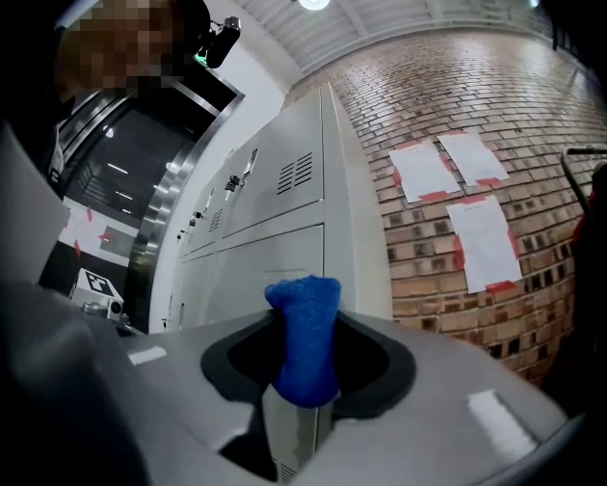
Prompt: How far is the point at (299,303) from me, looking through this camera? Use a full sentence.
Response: In camera coordinates, the point at (299,303) has a depth of 8.9 cm.

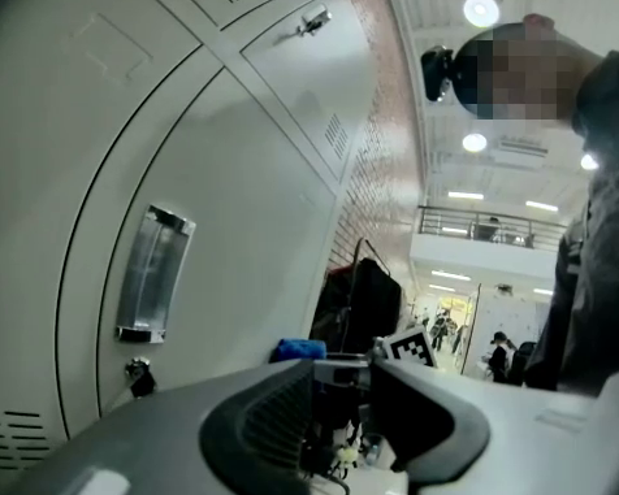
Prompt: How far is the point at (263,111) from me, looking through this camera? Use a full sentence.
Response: In camera coordinates, the point at (263,111) has a depth of 20.1 cm.

